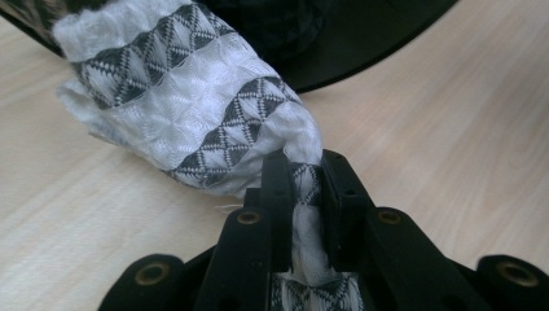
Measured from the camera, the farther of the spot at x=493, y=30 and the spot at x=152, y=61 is the spot at x=493, y=30.
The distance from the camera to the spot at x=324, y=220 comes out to 0.083 m.
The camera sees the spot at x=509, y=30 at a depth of 0.216 m.
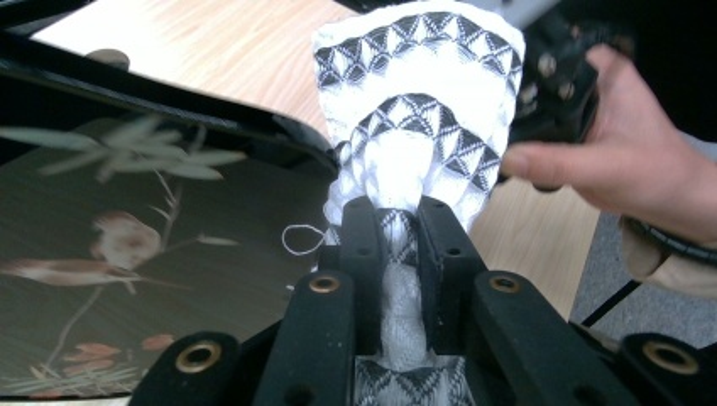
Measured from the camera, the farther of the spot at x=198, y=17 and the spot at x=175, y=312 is the spot at x=198, y=17.
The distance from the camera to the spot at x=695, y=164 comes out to 0.178 m.
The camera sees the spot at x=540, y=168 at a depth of 0.178 m.
